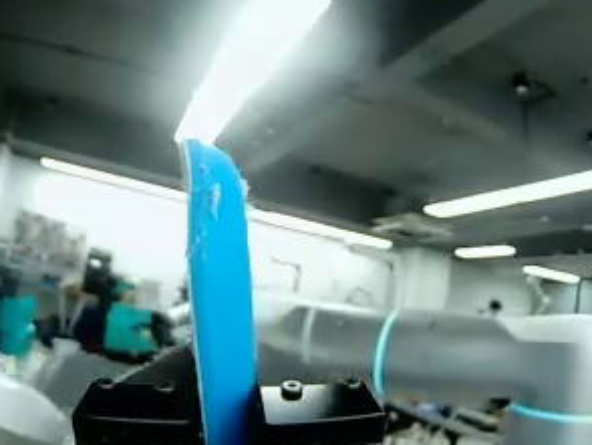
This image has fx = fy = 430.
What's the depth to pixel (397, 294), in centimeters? The depth is 578 centimeters.
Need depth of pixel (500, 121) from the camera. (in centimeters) Estimated at 303 centimeters.
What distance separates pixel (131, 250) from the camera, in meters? Maybe 4.69 meters.
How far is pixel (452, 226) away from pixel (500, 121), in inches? Around 110 inches, point to point.
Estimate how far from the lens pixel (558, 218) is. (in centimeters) 479 centimeters, roughly.
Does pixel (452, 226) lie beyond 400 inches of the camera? no
